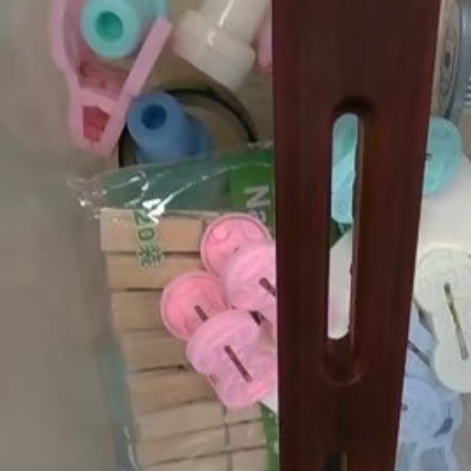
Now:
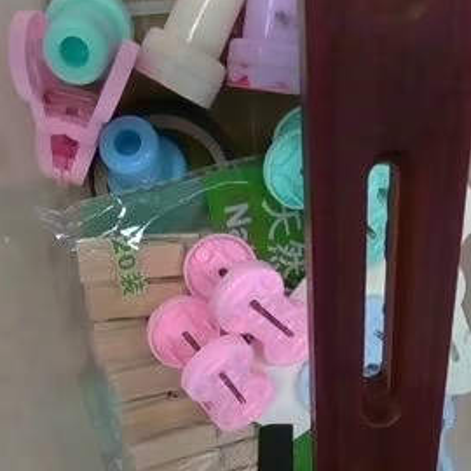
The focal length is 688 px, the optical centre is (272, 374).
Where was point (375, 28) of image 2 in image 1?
on the gripper
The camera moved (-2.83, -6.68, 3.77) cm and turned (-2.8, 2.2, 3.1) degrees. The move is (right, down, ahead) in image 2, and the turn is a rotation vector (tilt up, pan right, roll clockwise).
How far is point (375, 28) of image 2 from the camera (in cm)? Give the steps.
Same point in image 1: it moves with the camera, so can't triangulate
Depth ≈ 8.3 cm
